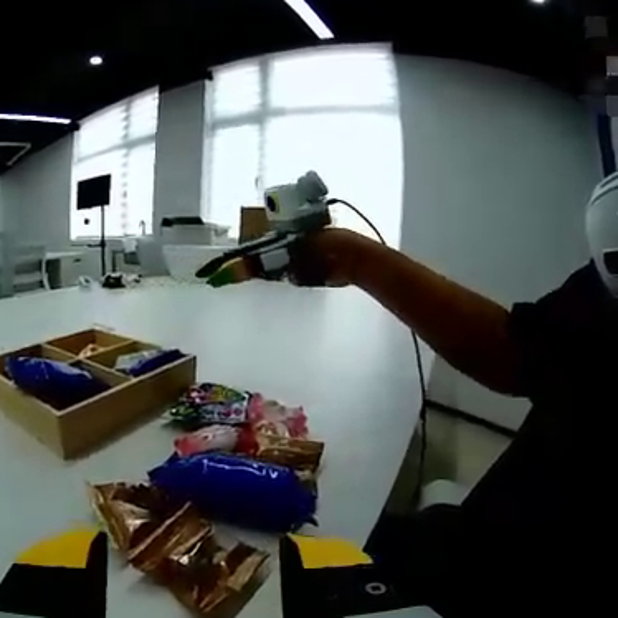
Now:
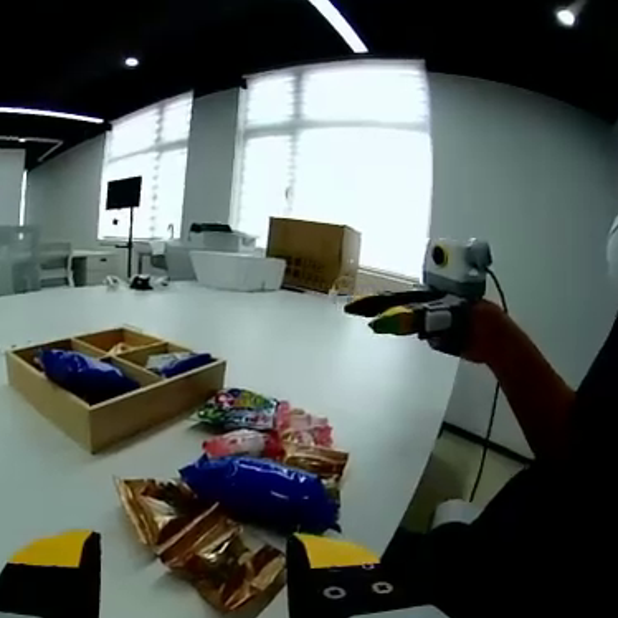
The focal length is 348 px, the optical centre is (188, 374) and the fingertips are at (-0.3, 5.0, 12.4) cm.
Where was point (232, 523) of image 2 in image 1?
[205, 522]
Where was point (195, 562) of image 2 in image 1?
[168, 565]
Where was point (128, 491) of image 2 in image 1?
[98, 496]
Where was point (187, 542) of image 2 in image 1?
[159, 545]
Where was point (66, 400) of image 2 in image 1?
[36, 408]
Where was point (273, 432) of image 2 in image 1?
[246, 425]
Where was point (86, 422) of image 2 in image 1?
[56, 428]
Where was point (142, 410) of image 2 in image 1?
[113, 412]
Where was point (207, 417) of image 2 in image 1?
[179, 414]
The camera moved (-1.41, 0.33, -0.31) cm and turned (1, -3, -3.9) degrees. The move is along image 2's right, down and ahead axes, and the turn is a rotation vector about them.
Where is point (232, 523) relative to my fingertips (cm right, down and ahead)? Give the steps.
Match in image 1: (205, 522)
Lens distortion: too large to triangulate
Depth ≈ 20.9 cm
Right of the camera ≈ 2.9 cm
Down from the camera ≈ 9.6 cm
Offset = (right, down, depth) - fingertips = (2.9, 9.6, 20.9) - (-0.3, 5.0, 12.4) = (3.2, 4.6, 8.5) cm
Between the fingers? no
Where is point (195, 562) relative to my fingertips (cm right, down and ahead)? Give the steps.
Match in image 1: (168, 565)
Lens distortion: too large to triangulate
Depth ≈ 18.0 cm
Right of the camera ≈ 0.4 cm
Down from the camera ≈ 10.9 cm
Offset = (right, down, depth) - fingertips = (0.4, 10.9, 18.0) - (-0.3, 5.0, 12.4) = (0.7, 5.9, 5.6) cm
Between the fingers? no
